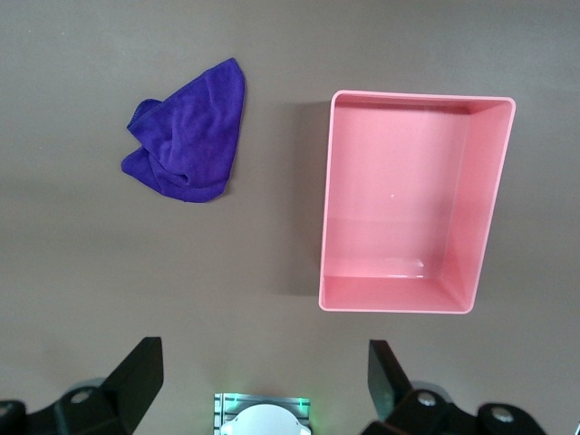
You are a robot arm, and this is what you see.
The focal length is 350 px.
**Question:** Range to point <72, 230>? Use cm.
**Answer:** 60.3

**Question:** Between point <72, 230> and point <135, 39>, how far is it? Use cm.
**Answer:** 33.4

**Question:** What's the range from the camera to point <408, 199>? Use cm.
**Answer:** 58.6

